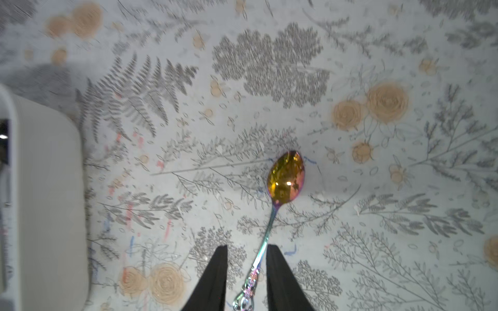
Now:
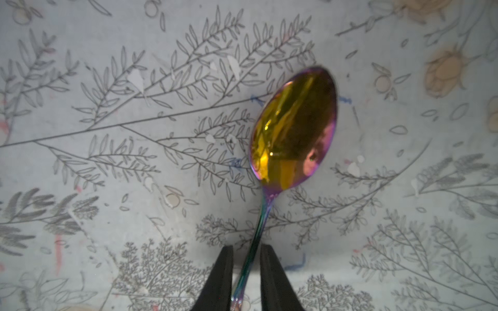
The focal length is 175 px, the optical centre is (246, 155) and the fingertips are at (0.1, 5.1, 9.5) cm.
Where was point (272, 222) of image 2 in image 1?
[277, 222]
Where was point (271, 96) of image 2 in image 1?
[277, 159]
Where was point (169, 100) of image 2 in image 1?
[232, 158]
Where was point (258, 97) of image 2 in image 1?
[272, 159]
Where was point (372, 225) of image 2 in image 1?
[334, 231]
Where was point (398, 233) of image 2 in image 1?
[350, 238]
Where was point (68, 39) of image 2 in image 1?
[195, 133]
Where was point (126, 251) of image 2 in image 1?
[200, 231]
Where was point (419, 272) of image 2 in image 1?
[368, 267]
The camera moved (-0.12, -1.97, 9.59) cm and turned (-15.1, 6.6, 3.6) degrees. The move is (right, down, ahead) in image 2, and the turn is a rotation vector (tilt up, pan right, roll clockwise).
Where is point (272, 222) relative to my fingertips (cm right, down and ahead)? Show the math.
Match in image 1: (277, 222)
Lens distortion: small
Without the rotation = (277, 222) rotated by (15.1, -6.6, -3.6) degrees = (258, 171)
Disparity in y = 171 - 222 = -51 px
Pixels from centre = 171 - 155 = 16 px
Depth = (focal length · move down - pixels from centre · move ahead) / disparity = (175 · (-1.97) - 16 · 9.59) / (-51) = (-344.75 - 153.44) / (-51) = -498.19 / (-51) = 9.8 cm
Right of the camera ≈ 1.5 cm
Down from the camera ≈ 3.5 cm
Offset = (right, down, depth) - fingertips = (1.5, 3.5, 9.8) - (0.1, 5.1, 9.5) = (1.4, -1.6, 0.3) cm
Between the fingers? maybe
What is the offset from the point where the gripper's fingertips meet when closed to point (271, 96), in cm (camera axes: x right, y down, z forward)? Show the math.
Match in image 1: (277, 159)
Lens distortion: small
Without the rotation = (277, 159) rotated by (15.1, -6.6, -3.6) degrees = (256, 111)
Disparity in x = 256 - 271 = -15 px
Pixels from centre = 256 - 246 = 10 px
Depth = (focal length · move right - pixels from centre · move ahead) / disparity = (175 · (-0.12) - 10 · 9.59) / (-15) = (-21 - 95.9) / (-15) = -116.9 / (-15) = 7.8 cm
Right of the camera ≈ 1.1 cm
Down from the camera ≈ -2.4 cm
Offset = (right, down, depth) - fingertips = (1.1, -2.4, 7.8) - (0.1, 5.1, 9.5) = (1.0, -7.5, -1.7) cm
Between the fingers? no
